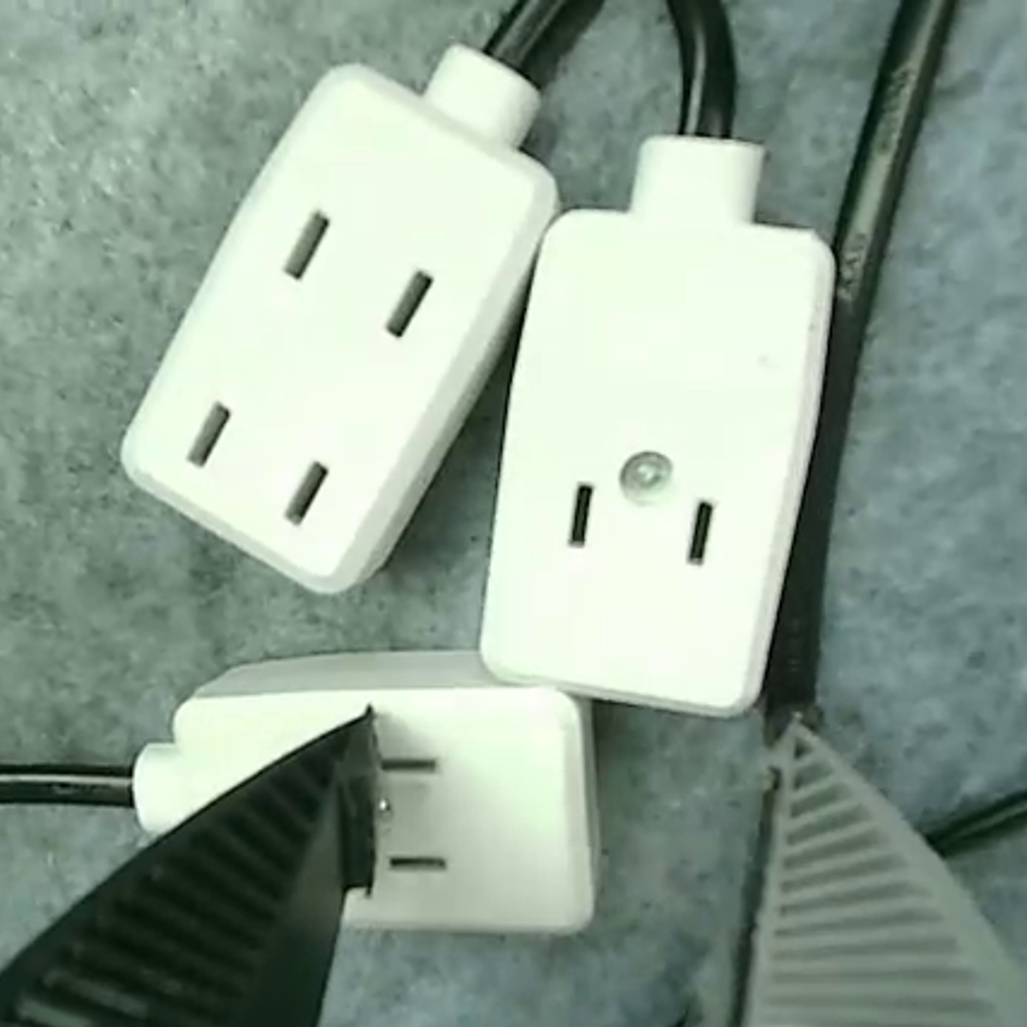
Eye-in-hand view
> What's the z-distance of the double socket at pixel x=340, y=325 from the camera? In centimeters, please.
It's about 10.5 centimeters away.
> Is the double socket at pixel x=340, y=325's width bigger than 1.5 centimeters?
yes
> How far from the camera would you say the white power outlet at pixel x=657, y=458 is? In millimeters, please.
105 millimeters from the camera.
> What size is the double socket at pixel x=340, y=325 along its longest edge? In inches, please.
Probably 2.1 inches.
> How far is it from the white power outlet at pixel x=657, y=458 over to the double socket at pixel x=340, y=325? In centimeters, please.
They're about 3.3 centimeters apart.
